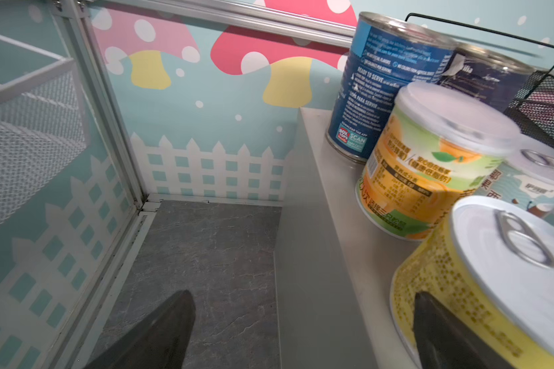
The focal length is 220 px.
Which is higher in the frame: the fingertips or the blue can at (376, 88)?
The blue can at (376, 88)
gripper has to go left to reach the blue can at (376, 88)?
No
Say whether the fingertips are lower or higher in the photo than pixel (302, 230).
Lower
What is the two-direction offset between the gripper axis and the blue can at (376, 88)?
Right 0.065 m, up 0.066 m
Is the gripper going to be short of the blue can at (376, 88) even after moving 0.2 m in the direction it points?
No
